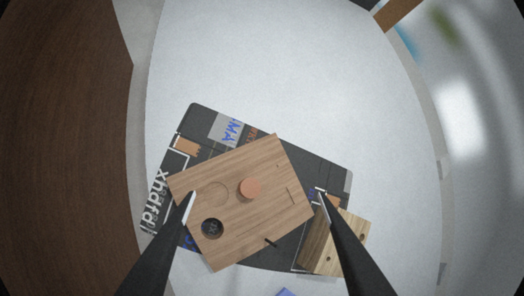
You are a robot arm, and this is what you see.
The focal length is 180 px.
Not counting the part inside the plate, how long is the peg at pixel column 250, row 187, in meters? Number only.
0.023
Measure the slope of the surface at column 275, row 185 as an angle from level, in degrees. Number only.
0
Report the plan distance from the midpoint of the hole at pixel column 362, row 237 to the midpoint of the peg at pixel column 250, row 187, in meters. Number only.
0.246
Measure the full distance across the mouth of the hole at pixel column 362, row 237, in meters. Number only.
0.017
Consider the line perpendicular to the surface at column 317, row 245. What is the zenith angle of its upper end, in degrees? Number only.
90
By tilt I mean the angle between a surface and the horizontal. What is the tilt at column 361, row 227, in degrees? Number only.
0
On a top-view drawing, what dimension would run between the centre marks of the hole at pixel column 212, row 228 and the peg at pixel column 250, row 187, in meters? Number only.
0.085
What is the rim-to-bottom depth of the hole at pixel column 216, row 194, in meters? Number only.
0.003
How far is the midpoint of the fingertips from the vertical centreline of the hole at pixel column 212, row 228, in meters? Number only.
0.060
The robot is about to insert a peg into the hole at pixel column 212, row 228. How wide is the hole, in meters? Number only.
0.036
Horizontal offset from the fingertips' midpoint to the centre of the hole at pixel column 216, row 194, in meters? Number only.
0.018
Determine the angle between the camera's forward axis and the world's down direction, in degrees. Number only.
23
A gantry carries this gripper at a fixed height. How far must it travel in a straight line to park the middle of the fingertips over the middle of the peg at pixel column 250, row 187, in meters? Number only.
0.032
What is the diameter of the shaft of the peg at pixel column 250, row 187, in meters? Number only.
0.031
